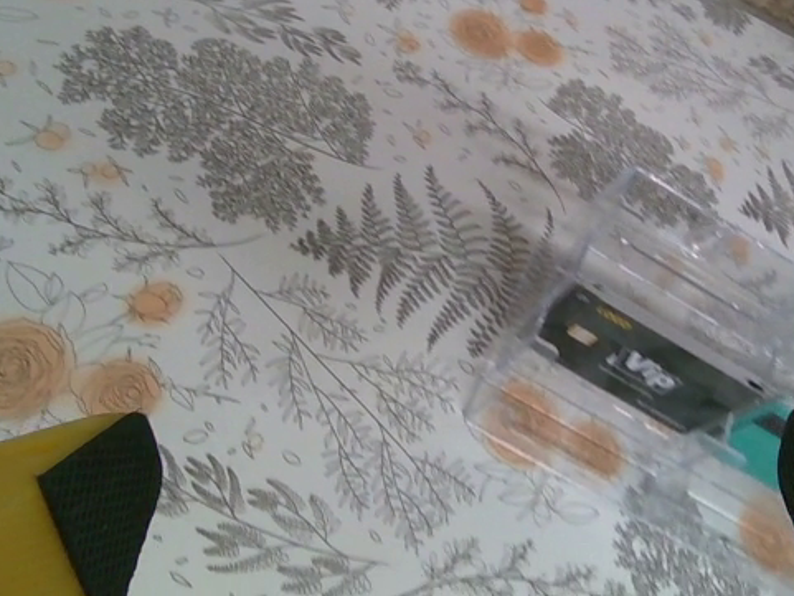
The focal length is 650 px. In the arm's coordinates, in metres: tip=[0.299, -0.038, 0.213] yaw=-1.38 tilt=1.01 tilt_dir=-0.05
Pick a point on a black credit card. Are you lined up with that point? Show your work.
Black credit card: pixel (623, 354)
Where the gripper would land, going straight down: (290, 519)
Error right in the picture ≈ 0.128 m
Error up in the picture ≈ 0.064 m
Picture right, in the arm's axes = (cos(yaw), sin(yaw)) = (cos(-1.38), sin(-1.38)) = (0.190, -0.982)
Picture up, in the arm's axes = (-sin(yaw), cos(yaw)) = (0.982, 0.190)
Move = error right × picture right + error up × picture up = 0.128 × (0.190, -0.982) + 0.064 × (0.982, 0.190) = (0.087, -0.114) m
Target = tip + move = (0.299, -0.038) + (0.087, -0.114) = (0.386, -0.152) m
Distance to move = √(0.087² + (-0.114)²) = 0.143 m
Lined up (within 0.02 m)? 0.143 ≥ 0.02, so no
